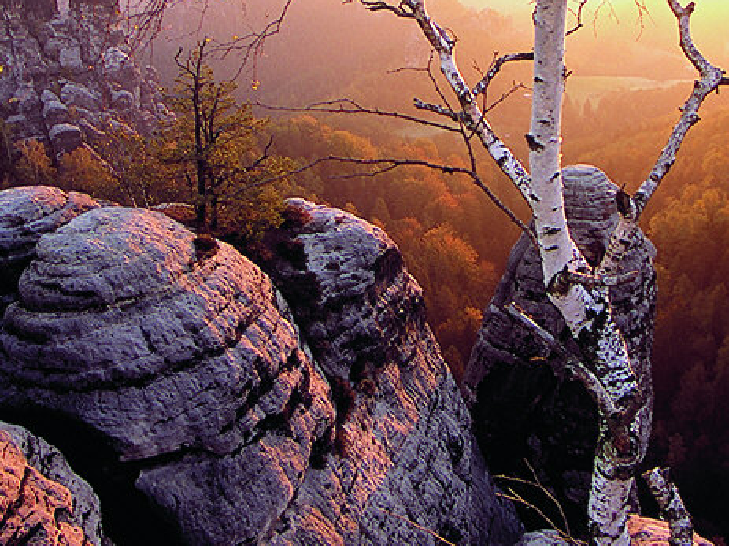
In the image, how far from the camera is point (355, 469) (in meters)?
11.1

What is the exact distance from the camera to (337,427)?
37.9 ft

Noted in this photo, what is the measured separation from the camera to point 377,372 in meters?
13.2

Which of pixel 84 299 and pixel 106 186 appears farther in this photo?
pixel 106 186

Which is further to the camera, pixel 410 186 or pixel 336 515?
pixel 410 186

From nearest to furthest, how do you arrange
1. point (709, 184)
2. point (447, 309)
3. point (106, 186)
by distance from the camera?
point (106, 186), point (447, 309), point (709, 184)

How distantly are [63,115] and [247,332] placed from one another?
56109mm

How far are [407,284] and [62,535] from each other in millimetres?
10065

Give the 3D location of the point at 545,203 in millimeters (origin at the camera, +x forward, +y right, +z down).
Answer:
(3640, 1280, -492)

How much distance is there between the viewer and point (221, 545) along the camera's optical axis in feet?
28.8

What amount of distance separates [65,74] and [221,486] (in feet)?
223

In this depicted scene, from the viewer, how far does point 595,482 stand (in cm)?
417

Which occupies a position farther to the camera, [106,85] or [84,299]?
[106,85]

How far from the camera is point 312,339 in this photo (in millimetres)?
12425

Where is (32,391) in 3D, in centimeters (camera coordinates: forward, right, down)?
(837, -499, 176)

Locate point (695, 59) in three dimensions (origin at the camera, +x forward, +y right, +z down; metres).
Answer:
(3.86, 2.54, -1.65)

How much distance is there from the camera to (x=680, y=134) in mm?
3711

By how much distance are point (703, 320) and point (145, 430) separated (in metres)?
36.3

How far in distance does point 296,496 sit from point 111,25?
8539 millimetres

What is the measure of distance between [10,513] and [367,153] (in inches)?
2391

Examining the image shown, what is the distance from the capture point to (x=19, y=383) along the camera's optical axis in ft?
27.8

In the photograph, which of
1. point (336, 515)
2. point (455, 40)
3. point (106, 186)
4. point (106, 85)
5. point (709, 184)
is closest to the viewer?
point (455, 40)

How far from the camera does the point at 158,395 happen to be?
8.54m
